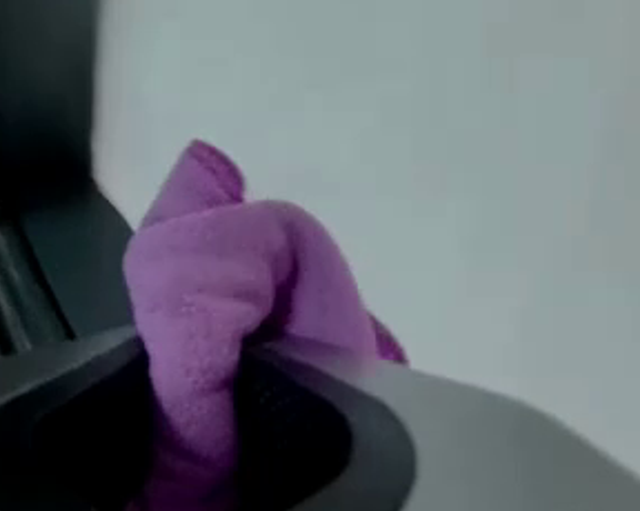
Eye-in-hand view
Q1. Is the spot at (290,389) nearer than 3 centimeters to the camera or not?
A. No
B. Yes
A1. A

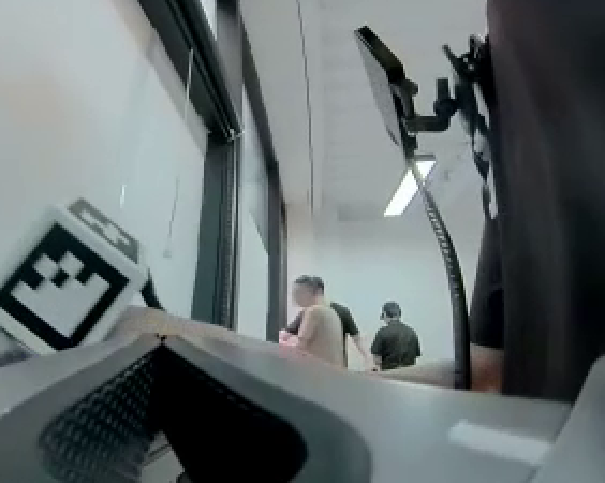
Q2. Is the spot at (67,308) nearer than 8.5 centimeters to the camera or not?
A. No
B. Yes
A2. A

